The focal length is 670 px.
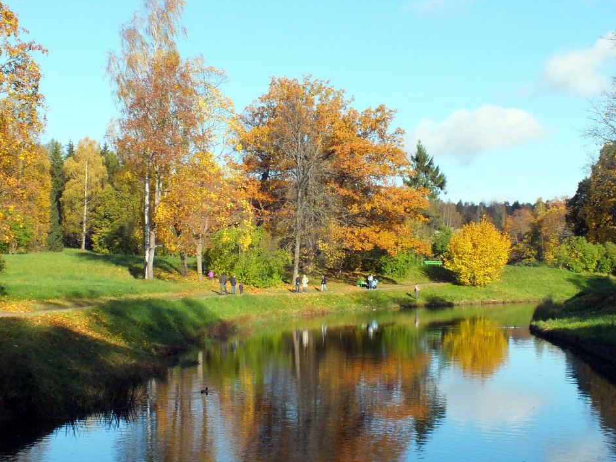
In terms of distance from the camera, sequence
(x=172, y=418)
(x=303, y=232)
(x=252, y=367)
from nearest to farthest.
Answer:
(x=172, y=418)
(x=252, y=367)
(x=303, y=232)

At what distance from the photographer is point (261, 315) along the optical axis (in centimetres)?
4070

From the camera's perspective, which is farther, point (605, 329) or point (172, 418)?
point (605, 329)

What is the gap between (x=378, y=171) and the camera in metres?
55.9

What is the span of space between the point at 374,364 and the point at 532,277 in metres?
44.3

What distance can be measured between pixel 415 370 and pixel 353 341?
826 centimetres

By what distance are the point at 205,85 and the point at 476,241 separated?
29169 millimetres

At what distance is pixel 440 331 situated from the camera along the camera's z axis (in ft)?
123

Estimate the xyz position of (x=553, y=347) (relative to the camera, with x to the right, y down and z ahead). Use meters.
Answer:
(11.41, 5.41, 31.01)

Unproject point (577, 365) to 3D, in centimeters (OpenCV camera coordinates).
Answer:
(1049, 524, 2594)

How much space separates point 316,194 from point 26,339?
1287 inches

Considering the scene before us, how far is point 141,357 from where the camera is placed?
80.1ft

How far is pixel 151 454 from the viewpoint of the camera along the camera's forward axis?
14443mm

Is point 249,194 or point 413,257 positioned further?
point 413,257

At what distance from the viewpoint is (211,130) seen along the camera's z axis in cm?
4439

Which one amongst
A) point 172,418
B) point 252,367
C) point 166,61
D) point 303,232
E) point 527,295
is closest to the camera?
point 172,418

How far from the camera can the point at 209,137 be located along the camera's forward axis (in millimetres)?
44206

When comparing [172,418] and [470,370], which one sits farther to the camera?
[470,370]

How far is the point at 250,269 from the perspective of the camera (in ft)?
160

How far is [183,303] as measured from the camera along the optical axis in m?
34.1

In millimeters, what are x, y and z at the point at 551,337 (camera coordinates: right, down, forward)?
(12246, 5359, 33535)

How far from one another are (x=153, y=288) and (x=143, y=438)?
24.8 m

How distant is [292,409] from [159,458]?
5.11 metres
